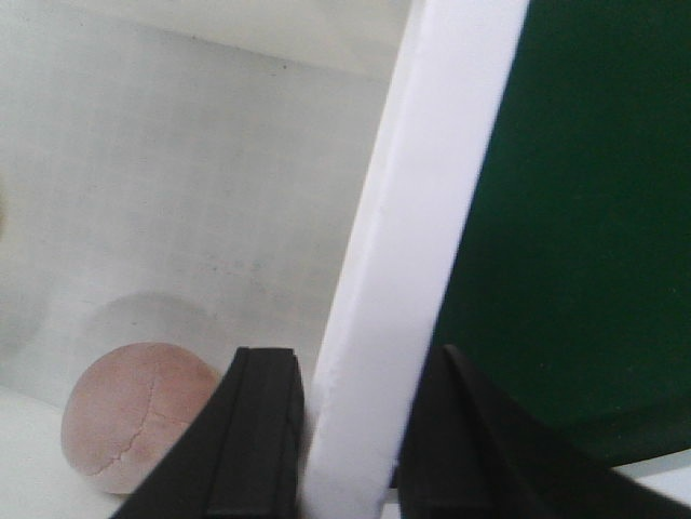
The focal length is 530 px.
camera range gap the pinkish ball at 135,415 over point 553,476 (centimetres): 17.4
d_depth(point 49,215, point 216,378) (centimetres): 4.9
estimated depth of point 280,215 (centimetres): 32.1
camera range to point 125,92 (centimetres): 33.2
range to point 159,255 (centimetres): 33.3
